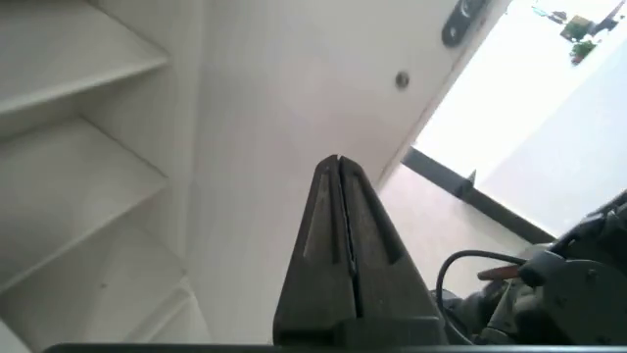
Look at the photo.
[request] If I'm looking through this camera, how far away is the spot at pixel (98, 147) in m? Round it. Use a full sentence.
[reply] The spot at pixel (98, 147) is at a depth of 0.57m.
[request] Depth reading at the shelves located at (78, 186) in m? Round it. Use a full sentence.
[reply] From the viewpoint of this photo, the shelves located at (78, 186) is 0.51m away.
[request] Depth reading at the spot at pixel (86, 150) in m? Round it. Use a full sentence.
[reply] From where the picture was taken, the spot at pixel (86, 150) is about 0.55m away.
